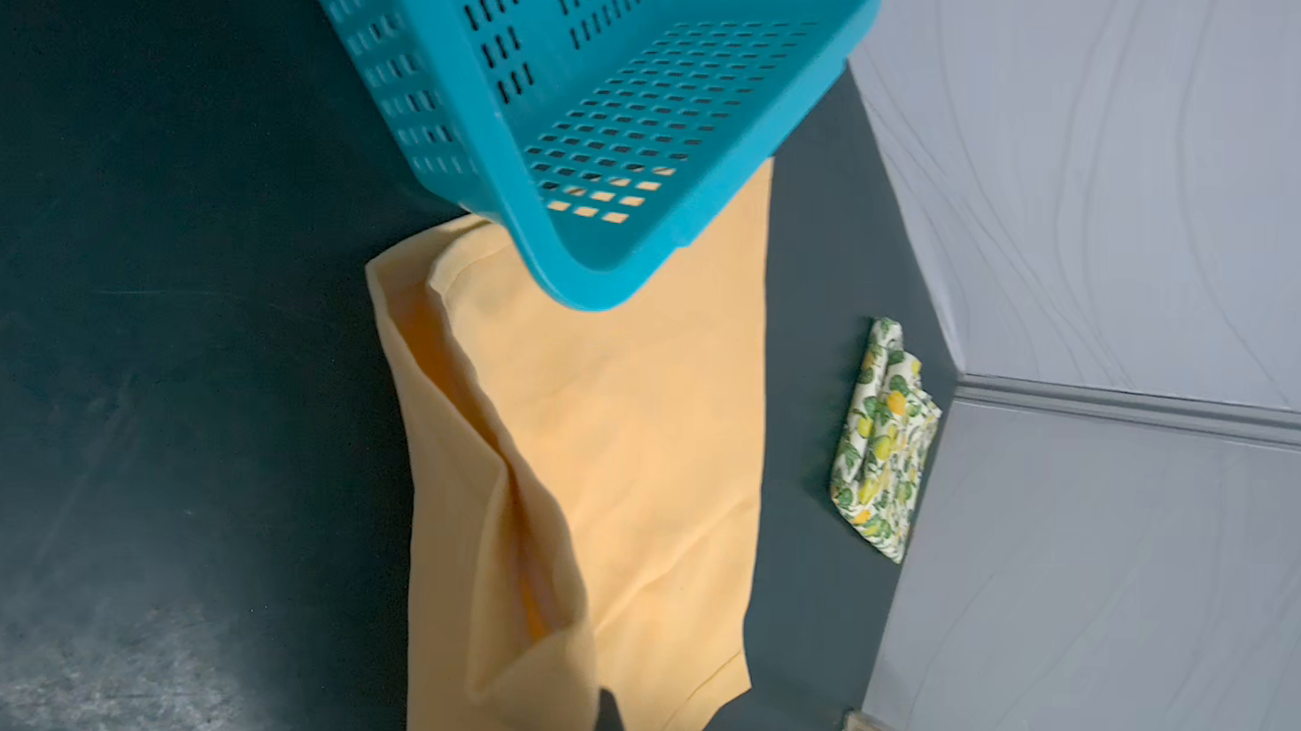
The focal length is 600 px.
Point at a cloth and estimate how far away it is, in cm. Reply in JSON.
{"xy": [886, 432], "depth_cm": 57.6}
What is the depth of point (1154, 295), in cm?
57.9
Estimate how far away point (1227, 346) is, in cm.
59.4
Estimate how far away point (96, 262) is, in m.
0.187
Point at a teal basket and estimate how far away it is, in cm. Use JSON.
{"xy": [597, 42], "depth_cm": 30.3}
